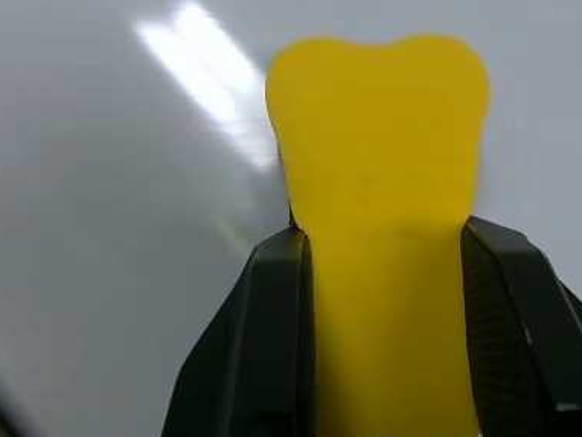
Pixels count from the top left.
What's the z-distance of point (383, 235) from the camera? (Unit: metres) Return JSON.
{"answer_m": 0.095}
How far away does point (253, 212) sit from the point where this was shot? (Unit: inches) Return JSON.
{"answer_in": 4.6}
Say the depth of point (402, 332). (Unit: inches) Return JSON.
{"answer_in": 3.6}
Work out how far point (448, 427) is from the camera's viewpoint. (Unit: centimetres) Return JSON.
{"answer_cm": 9.0}
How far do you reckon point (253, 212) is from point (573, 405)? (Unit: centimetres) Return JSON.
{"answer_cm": 7.1}
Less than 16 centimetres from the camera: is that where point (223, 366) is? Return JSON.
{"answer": true}
